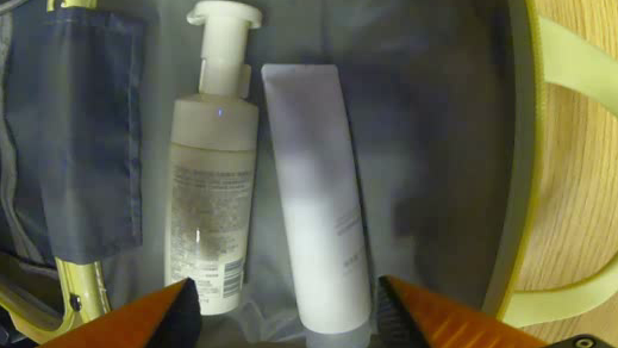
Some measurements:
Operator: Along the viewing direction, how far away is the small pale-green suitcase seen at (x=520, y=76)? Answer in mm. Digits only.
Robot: 113
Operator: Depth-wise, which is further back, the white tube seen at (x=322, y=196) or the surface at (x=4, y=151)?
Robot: surface at (x=4, y=151)
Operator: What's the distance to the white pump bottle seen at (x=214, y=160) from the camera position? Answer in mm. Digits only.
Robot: 179
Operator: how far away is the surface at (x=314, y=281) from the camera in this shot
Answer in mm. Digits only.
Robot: 184
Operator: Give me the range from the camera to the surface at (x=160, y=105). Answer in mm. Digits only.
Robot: 208
